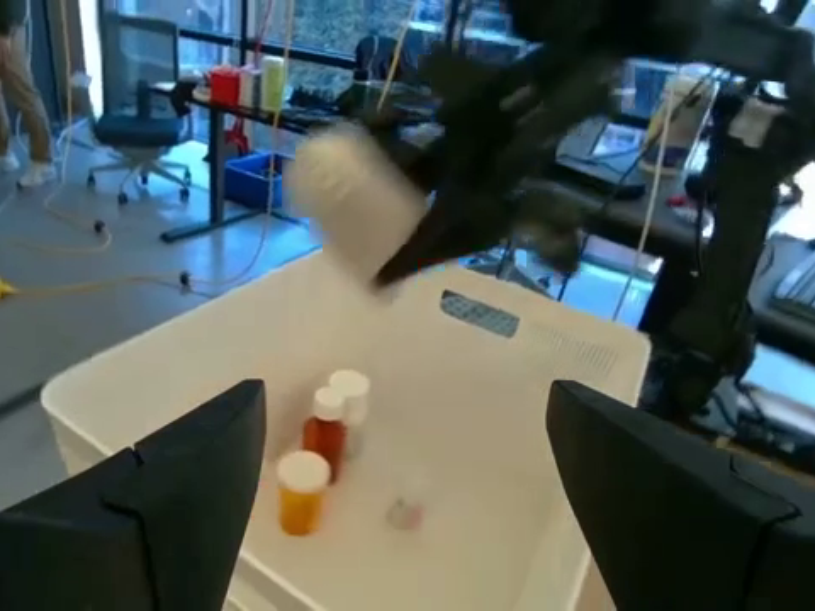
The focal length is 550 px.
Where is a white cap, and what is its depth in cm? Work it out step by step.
Pixel: (304, 472)
Opposite edges: (277, 471), (330, 471)
Span in pixels = 330 - 277 = 53 px
Physical span ~ 4.7 cm
Depth = focal length * physical span / span in pixels = 550 * 4.7 / 53 = 48.8 cm
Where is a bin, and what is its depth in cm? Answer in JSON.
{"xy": [462, 347], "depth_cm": 55.5}
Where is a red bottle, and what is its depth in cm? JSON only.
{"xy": [323, 431], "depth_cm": 53.2}
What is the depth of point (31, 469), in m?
1.592
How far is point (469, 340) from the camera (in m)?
0.549
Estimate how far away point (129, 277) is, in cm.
265.2
